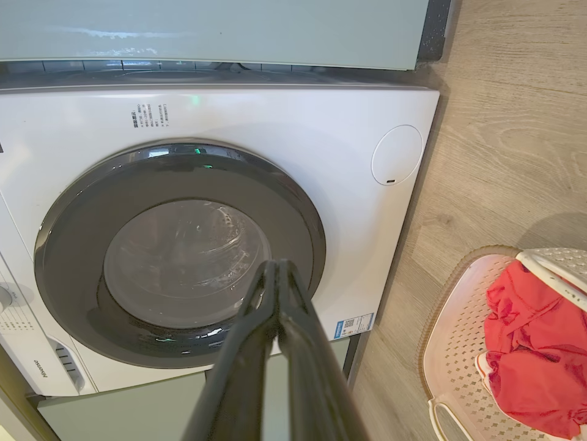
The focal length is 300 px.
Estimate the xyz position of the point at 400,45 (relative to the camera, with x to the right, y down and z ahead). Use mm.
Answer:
(172, -283, 489)

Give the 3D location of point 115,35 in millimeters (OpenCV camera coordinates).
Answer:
(-227, -237, 362)

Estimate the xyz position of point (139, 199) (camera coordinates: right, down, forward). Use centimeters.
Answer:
(-22.4, -3.0, 41.9)

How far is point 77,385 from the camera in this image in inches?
23.14

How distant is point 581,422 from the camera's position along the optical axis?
0.341 m

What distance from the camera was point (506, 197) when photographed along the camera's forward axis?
1.571 feet

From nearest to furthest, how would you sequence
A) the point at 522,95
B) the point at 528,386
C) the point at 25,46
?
the point at 25,46 → the point at 528,386 → the point at 522,95

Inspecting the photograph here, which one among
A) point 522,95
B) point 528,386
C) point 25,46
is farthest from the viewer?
point 522,95

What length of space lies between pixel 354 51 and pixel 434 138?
0.798ft

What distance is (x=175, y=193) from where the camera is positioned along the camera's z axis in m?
0.435

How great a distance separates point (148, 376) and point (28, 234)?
15.62 inches

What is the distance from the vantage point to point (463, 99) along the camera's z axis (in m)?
0.533

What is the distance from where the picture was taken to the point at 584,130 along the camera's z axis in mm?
375

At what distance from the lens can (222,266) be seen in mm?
589

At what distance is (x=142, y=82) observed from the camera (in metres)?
0.397

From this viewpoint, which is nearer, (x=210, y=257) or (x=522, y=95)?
(x=522, y=95)

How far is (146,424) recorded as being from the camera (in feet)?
2.385

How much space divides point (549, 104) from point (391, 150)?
226 mm

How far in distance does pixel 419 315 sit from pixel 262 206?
0.453m

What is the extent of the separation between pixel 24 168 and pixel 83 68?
0.161 meters

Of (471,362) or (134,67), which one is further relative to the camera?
(471,362)

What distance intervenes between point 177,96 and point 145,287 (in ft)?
1.169

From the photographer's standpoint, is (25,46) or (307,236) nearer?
(25,46)
